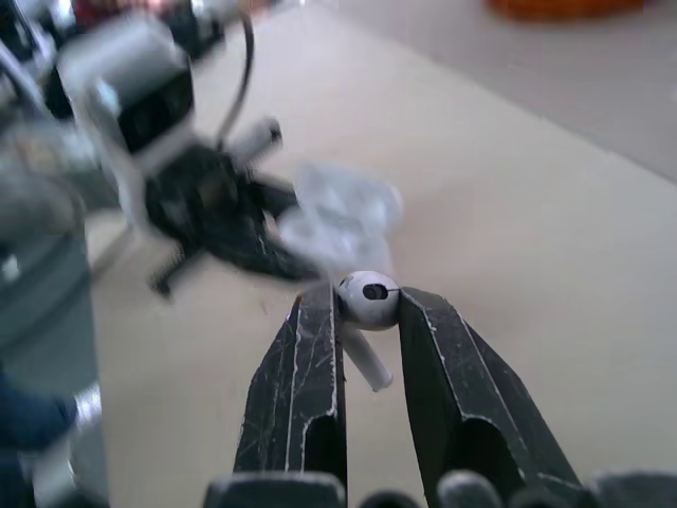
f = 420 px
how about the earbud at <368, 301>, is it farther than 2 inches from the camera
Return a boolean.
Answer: true
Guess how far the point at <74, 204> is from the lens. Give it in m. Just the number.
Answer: 0.270
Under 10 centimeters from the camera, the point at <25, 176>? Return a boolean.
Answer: false
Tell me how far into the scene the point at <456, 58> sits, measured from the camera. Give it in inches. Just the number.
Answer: 16.6
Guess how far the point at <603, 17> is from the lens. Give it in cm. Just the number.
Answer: 37.8
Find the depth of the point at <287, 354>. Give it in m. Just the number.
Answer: 0.067
